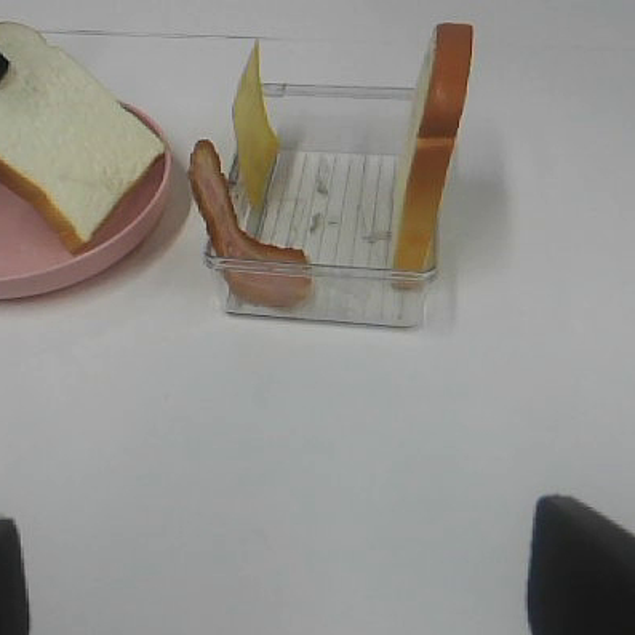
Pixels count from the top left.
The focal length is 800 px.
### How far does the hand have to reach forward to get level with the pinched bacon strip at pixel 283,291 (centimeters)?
~34.6 cm.

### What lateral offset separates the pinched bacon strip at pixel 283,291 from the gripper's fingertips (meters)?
0.019 m right.

